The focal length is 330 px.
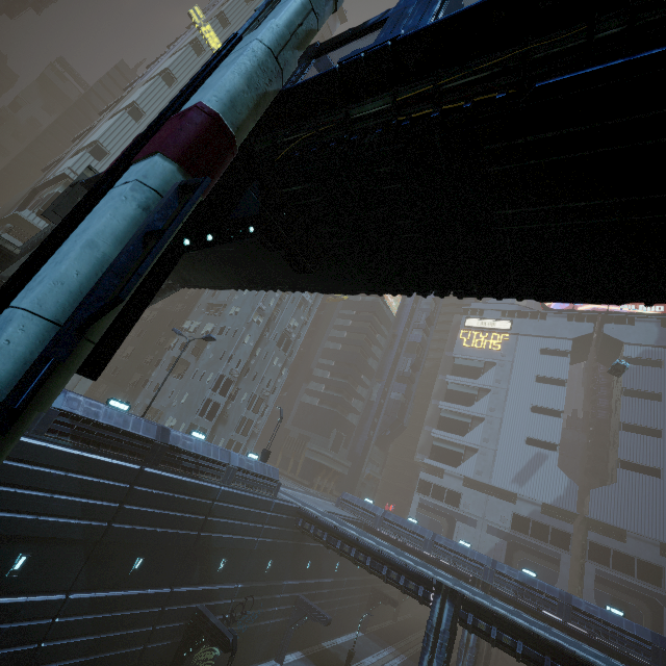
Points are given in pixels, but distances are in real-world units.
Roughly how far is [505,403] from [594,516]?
20.6 m

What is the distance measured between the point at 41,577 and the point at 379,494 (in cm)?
7400

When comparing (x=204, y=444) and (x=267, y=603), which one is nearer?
(x=204, y=444)

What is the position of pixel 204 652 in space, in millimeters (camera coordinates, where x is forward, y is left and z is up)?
(22641, 8738, -21756)

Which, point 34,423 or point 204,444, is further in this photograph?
point 204,444

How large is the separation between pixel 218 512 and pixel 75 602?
25.7 ft

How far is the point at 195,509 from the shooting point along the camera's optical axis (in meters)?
20.7

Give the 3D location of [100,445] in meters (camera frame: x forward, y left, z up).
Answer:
(16.55, 11.56, -5.61)

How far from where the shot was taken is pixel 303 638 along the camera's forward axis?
32062mm

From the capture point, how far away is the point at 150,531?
60.7ft

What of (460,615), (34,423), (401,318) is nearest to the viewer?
(34,423)

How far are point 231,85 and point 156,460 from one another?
1951cm

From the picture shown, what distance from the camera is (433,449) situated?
65625mm

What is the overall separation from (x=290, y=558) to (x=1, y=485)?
2302 centimetres

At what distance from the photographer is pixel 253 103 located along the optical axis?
540cm

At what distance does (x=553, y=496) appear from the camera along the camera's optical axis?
5294cm

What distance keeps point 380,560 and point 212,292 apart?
127ft

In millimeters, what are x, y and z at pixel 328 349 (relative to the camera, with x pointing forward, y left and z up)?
(68312, 961, -3309)

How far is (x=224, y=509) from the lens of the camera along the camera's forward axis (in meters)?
22.5

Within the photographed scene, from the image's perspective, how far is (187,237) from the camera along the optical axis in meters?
5.82

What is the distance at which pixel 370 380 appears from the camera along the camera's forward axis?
228 feet

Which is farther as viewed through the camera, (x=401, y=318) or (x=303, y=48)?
(x=401, y=318)

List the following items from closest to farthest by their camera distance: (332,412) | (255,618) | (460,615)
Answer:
(460,615), (255,618), (332,412)
